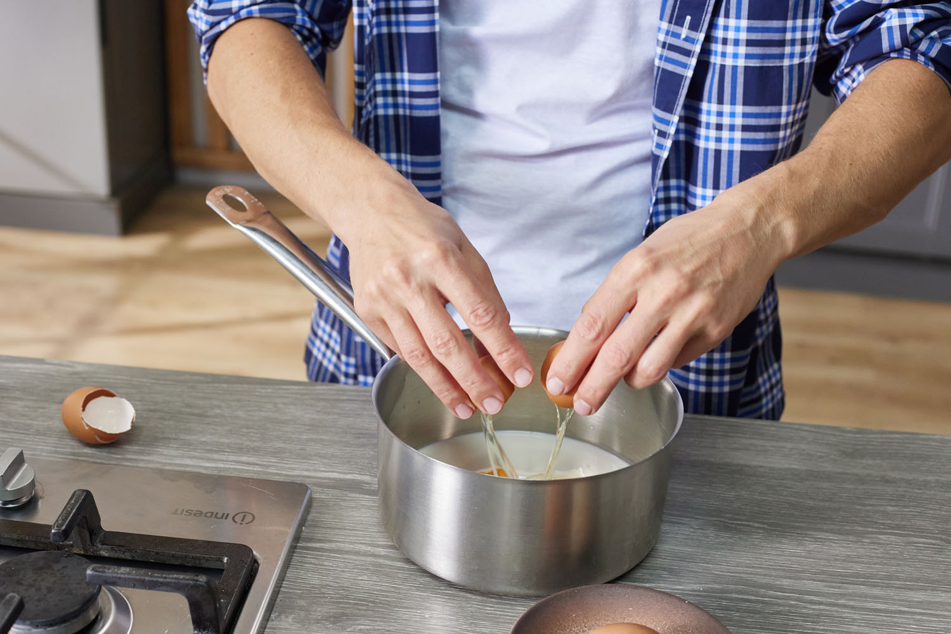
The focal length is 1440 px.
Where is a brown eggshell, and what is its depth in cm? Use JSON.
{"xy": [77, 415], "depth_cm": 87.7}
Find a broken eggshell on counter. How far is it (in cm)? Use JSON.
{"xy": [97, 415], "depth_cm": 88.6}
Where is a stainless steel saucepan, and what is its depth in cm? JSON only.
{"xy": [477, 502], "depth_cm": 74.0}
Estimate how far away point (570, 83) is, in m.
1.05
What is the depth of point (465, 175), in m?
1.09
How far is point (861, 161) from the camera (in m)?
0.93
